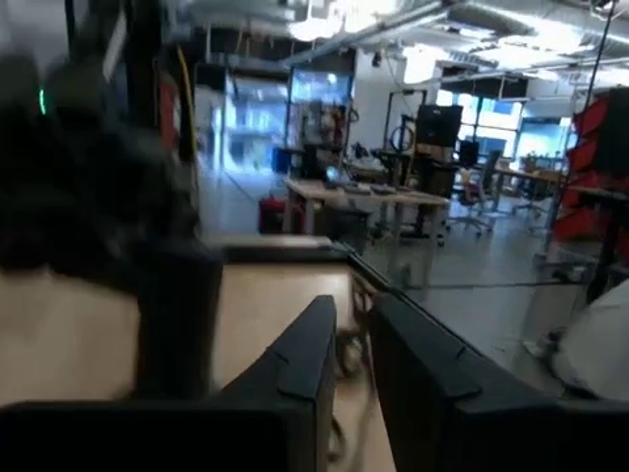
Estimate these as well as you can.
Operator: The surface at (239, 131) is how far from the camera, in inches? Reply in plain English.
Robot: In camera coordinates, the surface at (239, 131) has a depth of 217.5 inches.
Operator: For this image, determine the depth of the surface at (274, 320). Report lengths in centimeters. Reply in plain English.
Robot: The distance between the lens and the surface at (274, 320) is 56.2 centimeters.
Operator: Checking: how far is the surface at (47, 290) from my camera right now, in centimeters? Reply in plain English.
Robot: From the viewpoint of this photo, the surface at (47, 290) is 57.3 centimeters away.
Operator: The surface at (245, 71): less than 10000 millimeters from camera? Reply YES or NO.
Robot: YES.
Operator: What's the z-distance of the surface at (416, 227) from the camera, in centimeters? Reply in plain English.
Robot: The surface at (416, 227) is at a depth of 445.4 centimeters.
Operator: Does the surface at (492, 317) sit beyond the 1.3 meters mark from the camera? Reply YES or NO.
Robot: YES.
